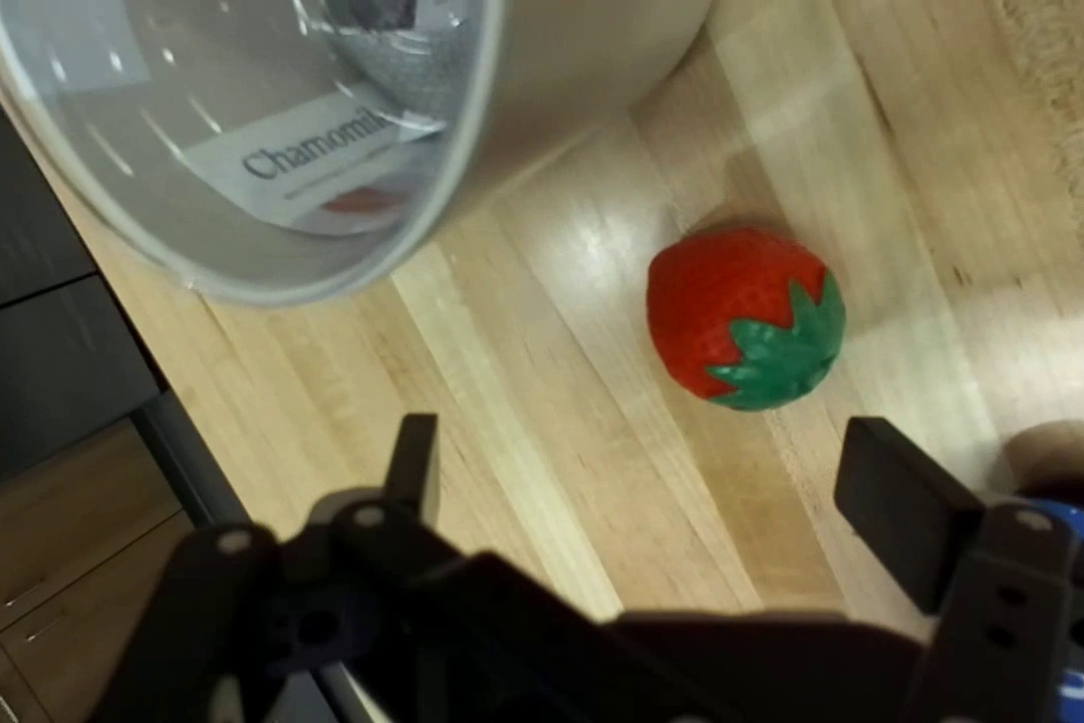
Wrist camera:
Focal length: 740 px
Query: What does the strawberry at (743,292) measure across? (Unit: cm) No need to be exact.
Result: 4 centimeters
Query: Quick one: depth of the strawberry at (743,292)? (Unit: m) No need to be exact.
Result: 0.17 meters
